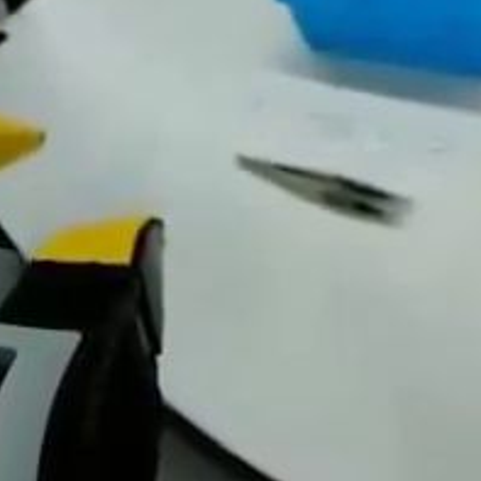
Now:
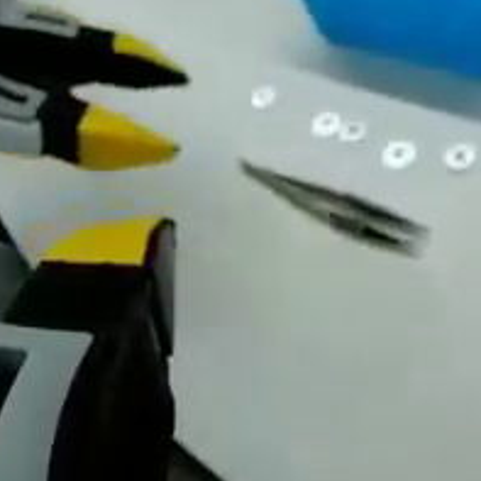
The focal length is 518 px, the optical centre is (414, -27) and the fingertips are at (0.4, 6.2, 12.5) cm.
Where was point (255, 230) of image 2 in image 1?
[249, 214]
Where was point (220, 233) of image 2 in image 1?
[217, 218]
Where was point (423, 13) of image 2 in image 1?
[401, 13]
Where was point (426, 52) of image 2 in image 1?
[404, 51]
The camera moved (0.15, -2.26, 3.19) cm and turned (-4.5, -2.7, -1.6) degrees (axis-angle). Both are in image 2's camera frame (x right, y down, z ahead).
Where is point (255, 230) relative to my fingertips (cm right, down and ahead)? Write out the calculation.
Same point in image 1: (249, 214)
Lens distortion: noticeable, but triangulation still works here
Corrected for the turn = (249, 214) rotated by (4.5, 2.7, 1.6) degrees = (275, 159)
Parallax in y = 159 - 230 = -71 px
Pixels from centre = 159 - (-27) = 186 px
Depth = (focal length · move down - pixels from centre · move ahead) / parallax = (518 · (-2.26) - 186 · 3.19) / (-71) = (-1170.68 - 593.34) / (-71) = -1764.02 / (-71) = 24.8 cm
Right of the camera ≈ -8.7 cm
Down from the camera ≈ 14.1 cm
Offset = (right, down, depth) - fingertips = (-8.7, 14.1, 24.8) - (0.4, 6.2, 12.5) = (-9.1, 7.9, 12.3) cm
Between the fingers? no
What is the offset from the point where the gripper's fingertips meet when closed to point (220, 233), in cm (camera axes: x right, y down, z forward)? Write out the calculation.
Same point in image 1: (217, 218)
Lens distortion: noticeable, but triangulation still works here
Corrected for the turn = (217, 218) rotated by (4.5, 2.7, 1.6) degrees = (244, 161)
Parallax in y = 161 - 233 = -72 px
Pixels from centre = 161 - (-27) = 188 px
Depth = (focal length · move down - pixels from centre · move ahead) / parallax = (518 · (-2.26) - 188 · 3.19) / (-72) = (-1170.68 - 599.72) / (-72) = -1770.4 / (-72) = 24.6 cm
Right of the camera ≈ -10.7 cm
Down from the camera ≈ 14.4 cm
Offset = (right, down, depth) - fingertips = (-10.7, 14.4, 24.6) - (0.4, 6.2, 12.5) = (-11.1, 8.2, 12.1) cm
Between the fingers? no
